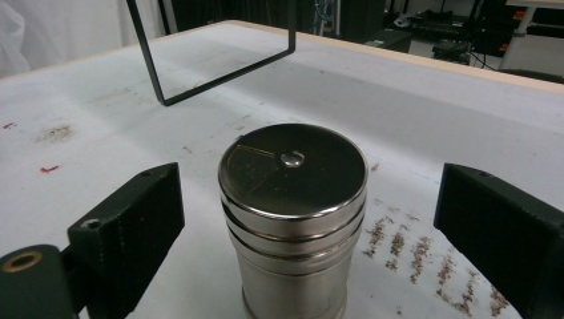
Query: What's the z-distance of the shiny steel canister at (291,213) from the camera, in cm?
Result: Estimated at 6.6 centimeters.
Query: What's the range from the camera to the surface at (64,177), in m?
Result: Close to 0.196 meters.
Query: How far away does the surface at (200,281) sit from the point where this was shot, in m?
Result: 0.135 meters or so.
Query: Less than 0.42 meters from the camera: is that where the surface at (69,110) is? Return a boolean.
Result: True
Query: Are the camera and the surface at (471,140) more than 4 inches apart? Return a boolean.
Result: True
